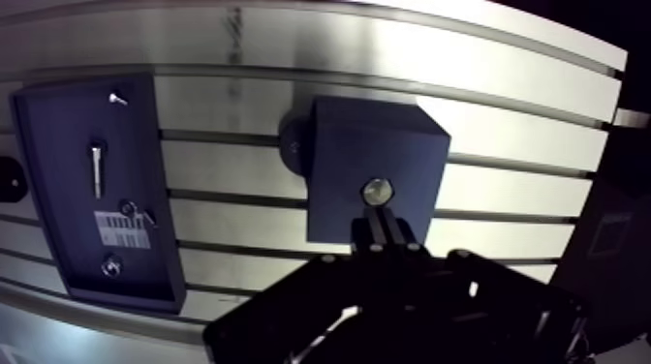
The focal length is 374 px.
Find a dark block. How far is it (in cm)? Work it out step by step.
Location: (353, 145)
Edges: (312, 168), (443, 176)
Span in pixels = √((443 − 312)² + (176 − 168)²) = 131 px
Actual span ≈ 7.5 cm
Depth = focal length × actual span ÷ span in pixels = 374 × 7.5 ÷ 131 = 21.4 cm
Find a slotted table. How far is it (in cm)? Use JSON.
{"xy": [524, 145], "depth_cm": 26.7}
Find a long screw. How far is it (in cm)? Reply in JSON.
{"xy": [97, 166], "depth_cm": 25.7}
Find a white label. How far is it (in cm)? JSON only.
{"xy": [121, 230], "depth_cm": 29.4}
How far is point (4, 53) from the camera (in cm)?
22.5
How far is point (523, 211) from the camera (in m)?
0.295
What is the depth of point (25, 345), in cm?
37.8
